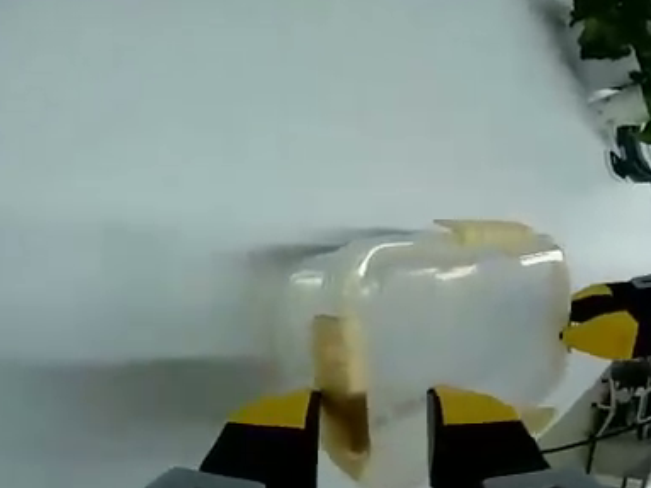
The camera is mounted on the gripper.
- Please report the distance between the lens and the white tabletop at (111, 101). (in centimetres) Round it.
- ~15 centimetres
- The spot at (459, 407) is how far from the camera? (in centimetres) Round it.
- ~9 centimetres
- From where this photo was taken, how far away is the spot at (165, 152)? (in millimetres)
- ~161 millimetres
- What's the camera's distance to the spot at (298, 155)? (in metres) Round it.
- ~0.20 metres
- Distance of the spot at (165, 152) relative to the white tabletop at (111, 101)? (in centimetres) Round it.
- ~4 centimetres
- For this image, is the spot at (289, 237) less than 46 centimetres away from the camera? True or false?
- true
